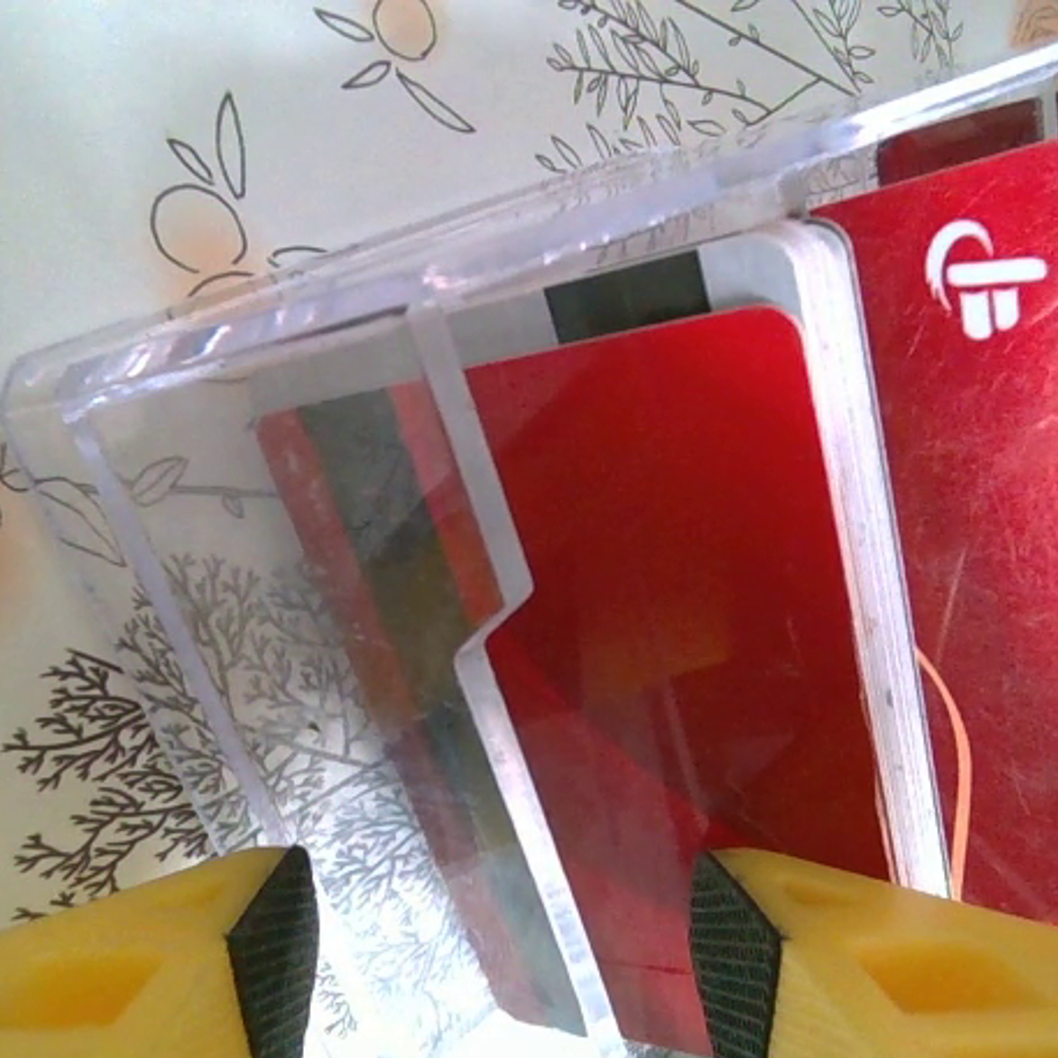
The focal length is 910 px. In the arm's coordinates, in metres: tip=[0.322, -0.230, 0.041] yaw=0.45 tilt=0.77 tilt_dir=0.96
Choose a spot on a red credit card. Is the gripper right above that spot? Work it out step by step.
Red credit card: pixel (985, 260)
Going straight down, the gripper lands at: (382, 816)
Gap right in the picture: about 0.030 m
Gap up in the picture: about 0.061 m
Picture right, in the arm's axes = (cos(yaw), sin(yaw)) = (cos(0.45), sin(0.45)) = (0.900, 0.435)
Picture up, in the arm's axes = (-sin(yaw), cos(yaw)) = (-0.435, 0.900)
Move = gap right * picture right + gap up * picture up = 0.030 * (0.900, 0.435) + 0.061 * (-0.435, 0.900) = (0.000, 0.068) m
Goal = tip + move = (0.322, -0.230) + (0.000, 0.068) = (0.322, -0.162) m
Distance to move = sqrt(0.000^2 + 0.068^2) = 0.068 m
Lined up (within 0.02 m)? 0.068 >= 0.02, so no
